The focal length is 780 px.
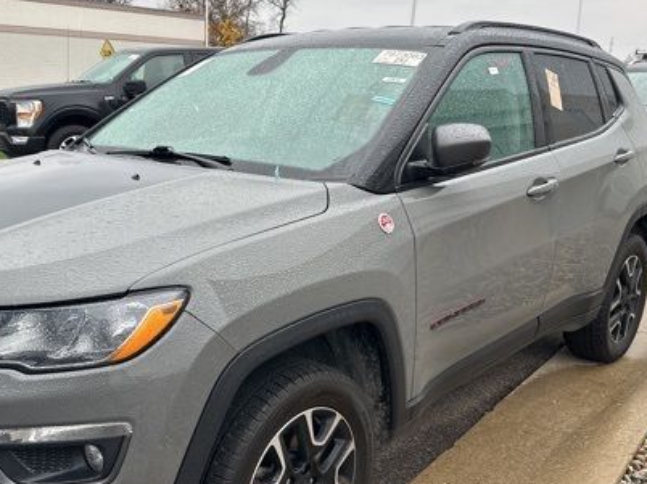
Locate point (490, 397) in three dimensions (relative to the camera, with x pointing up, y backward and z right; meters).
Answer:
(-0.83, -4.20, 0.88)

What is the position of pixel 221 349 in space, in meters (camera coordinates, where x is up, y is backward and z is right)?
(-0.28, -2.01, -0.27)

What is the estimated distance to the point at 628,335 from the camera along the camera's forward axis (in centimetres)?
481

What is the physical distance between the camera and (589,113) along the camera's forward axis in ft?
13.9

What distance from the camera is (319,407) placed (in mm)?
2369

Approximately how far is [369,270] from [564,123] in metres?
1.87

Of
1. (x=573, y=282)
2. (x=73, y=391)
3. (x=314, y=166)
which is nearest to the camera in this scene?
(x=73, y=391)

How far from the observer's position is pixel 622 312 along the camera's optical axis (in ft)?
15.4

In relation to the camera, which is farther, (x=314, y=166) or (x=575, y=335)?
(x=575, y=335)

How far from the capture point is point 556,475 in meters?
3.34

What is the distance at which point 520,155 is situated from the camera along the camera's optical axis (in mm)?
3502

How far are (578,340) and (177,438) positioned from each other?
3199 millimetres

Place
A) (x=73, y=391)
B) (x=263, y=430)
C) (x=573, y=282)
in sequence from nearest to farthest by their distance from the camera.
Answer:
(x=73, y=391) → (x=263, y=430) → (x=573, y=282)

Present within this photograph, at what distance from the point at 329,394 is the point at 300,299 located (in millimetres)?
338

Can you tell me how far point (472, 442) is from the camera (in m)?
3.63

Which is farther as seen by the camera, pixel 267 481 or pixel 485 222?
pixel 485 222

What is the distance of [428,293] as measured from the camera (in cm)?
279

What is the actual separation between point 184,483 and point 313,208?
921 millimetres

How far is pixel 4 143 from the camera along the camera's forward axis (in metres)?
10.1

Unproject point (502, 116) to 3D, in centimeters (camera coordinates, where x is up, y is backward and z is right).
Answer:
(53, -347, 76)

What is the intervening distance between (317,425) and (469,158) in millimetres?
1045

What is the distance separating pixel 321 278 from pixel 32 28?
138 feet

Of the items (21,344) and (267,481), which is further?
(267,481)
